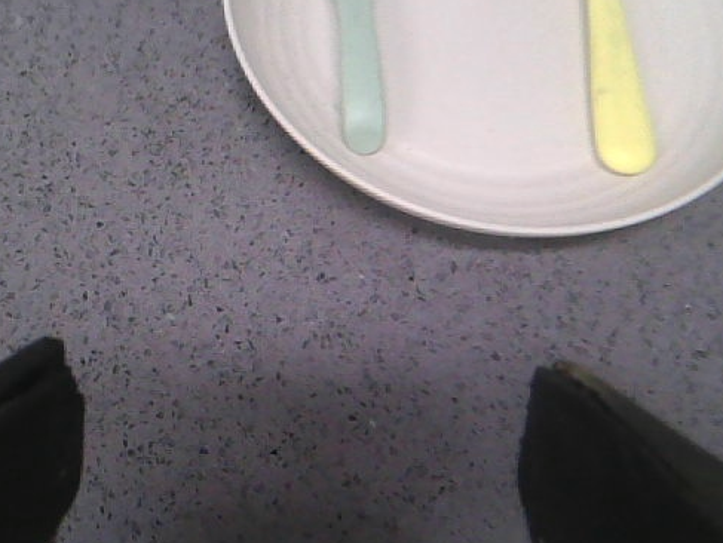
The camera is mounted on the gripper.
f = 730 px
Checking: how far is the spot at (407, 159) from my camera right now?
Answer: 29.1 cm.
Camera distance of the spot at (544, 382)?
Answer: 10.4 cm.
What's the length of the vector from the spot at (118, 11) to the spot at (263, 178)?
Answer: 10.6 cm.
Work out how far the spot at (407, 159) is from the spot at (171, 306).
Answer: 10.9 cm.
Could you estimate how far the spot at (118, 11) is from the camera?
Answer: 31.0 cm.
